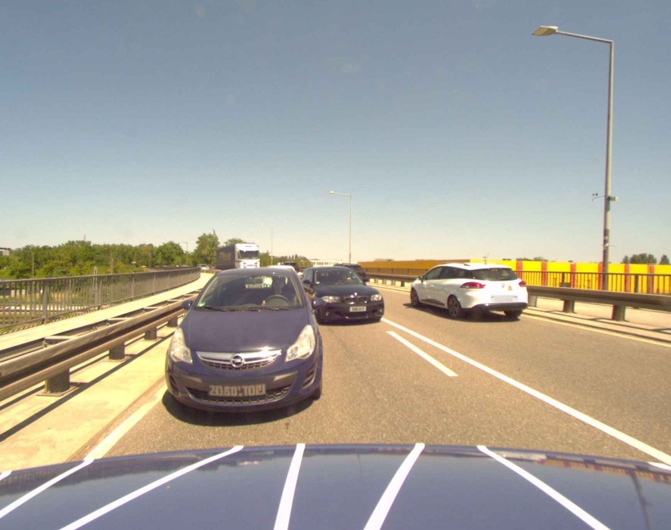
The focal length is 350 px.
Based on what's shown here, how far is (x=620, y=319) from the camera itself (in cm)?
970

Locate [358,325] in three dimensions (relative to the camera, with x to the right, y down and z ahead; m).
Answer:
(0.56, 1.56, 9.15)

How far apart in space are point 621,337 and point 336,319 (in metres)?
5.63

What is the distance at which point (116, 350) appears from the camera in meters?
4.28

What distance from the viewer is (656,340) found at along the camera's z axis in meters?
7.15

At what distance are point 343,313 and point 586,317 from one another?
6.69 metres

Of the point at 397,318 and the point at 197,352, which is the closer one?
the point at 197,352

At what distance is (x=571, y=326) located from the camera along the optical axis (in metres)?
8.75

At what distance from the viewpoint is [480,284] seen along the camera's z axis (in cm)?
841

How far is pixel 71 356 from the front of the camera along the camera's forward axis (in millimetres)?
3294

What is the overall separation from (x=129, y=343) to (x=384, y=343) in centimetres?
462

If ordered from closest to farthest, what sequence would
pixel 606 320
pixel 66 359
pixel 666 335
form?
pixel 66 359 → pixel 666 335 → pixel 606 320

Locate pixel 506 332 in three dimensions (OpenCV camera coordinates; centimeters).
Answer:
(377, 152, 830)

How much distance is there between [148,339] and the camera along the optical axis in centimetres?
527

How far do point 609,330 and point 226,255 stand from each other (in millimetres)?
46392

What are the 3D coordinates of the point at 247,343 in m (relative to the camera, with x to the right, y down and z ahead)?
(-0.90, 0.79, 3.47)

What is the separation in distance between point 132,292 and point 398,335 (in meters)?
9.11

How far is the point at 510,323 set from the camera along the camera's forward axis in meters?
9.45

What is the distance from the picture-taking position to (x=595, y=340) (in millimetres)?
7528

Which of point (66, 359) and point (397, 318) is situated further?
point (397, 318)

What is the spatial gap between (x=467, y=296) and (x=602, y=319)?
3.79 metres

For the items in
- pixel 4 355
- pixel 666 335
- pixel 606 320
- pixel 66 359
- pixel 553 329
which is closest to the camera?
pixel 66 359

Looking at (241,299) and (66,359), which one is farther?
(241,299)
